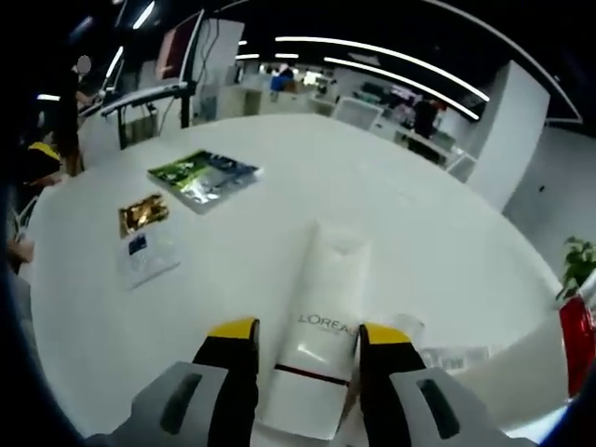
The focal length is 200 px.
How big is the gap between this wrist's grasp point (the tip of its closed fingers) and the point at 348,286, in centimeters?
2.7

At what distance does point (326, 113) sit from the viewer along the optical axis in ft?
7.407

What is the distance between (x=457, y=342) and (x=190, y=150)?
0.493 m

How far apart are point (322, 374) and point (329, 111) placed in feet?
8.994

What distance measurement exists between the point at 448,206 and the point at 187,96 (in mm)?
849

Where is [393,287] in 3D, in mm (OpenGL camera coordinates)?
(81, -53, -173)

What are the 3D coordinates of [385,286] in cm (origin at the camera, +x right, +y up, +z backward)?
(7.1, -5.1, -17.2)

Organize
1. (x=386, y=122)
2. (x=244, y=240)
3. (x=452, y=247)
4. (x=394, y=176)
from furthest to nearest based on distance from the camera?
(x=386, y=122), (x=394, y=176), (x=452, y=247), (x=244, y=240)

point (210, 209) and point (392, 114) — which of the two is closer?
point (210, 209)

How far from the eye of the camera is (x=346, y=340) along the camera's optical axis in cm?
9.9

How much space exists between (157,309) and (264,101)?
9.842 ft

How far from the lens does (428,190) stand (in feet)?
1.368

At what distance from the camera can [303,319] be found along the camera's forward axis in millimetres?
105

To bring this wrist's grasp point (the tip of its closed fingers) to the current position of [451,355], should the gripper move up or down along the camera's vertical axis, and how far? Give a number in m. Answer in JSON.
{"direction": "down", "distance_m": 0.037}

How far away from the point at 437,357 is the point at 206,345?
0.146 meters

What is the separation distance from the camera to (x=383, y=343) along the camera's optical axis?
8.1 centimetres

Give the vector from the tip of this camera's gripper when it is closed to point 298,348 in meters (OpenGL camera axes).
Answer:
(-0.017, -0.005, 0.038)

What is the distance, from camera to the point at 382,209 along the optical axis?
278mm

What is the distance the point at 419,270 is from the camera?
0.199 metres

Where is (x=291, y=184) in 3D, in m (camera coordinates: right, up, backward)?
(-0.025, 0.067, -0.270)

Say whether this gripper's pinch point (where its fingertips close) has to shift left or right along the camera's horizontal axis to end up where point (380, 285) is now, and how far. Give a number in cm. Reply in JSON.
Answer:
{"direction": "right", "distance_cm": 5.5}

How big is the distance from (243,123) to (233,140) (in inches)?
7.07

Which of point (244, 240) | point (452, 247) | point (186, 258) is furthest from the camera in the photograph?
point (452, 247)

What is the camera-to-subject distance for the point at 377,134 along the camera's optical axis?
190.8 centimetres

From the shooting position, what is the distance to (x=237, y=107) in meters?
2.783

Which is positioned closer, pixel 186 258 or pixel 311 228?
pixel 186 258
